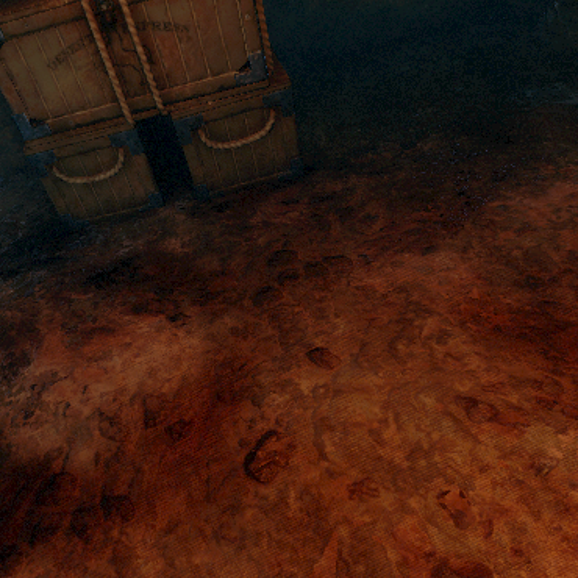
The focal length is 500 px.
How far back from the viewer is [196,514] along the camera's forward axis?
7.36 ft

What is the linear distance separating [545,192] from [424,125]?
1.51 meters

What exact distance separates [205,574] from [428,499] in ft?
3.29

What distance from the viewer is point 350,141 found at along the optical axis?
4.92m

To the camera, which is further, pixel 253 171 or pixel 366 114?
pixel 366 114

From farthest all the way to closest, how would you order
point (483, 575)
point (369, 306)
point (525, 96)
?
1. point (525, 96)
2. point (369, 306)
3. point (483, 575)

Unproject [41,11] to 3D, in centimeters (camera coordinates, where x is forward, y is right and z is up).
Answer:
(356, -174, 191)

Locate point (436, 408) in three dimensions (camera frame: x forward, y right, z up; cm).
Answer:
(242, 69, -58)

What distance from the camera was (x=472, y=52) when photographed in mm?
5912

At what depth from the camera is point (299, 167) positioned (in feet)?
14.9

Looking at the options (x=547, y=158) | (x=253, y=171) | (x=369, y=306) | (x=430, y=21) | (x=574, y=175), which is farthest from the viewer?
(x=430, y=21)

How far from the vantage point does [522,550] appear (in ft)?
6.32

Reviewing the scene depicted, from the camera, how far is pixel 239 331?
3165mm

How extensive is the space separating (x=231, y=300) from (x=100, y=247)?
153cm

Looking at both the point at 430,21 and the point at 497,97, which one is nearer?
the point at 497,97

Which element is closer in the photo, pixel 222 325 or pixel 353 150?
pixel 222 325

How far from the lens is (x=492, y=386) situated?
2481mm

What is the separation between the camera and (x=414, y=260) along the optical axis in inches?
136

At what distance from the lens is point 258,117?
4.26 metres

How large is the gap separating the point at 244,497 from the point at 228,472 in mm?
169

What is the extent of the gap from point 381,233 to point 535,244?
3.16 feet

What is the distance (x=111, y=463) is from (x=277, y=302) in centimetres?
146

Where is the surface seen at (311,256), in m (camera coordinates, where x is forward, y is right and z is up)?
(3.67, 0.14, 0.21)
